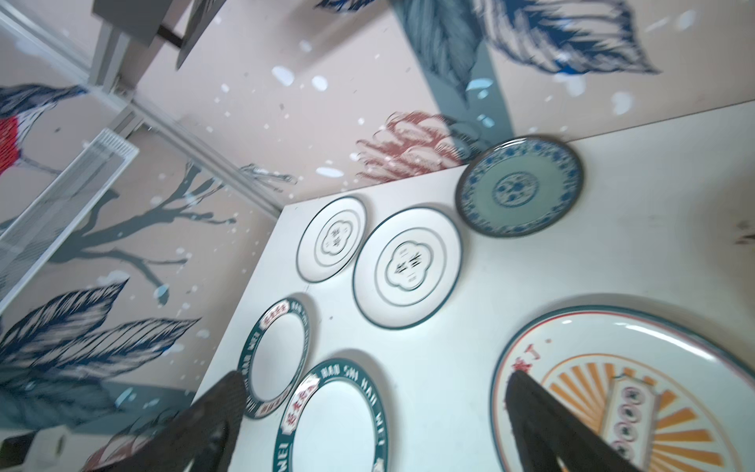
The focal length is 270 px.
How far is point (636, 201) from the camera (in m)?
0.270
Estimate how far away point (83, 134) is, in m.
0.499
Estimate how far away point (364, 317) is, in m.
0.373
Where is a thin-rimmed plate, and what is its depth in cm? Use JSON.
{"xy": [331, 238], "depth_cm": 53.2}
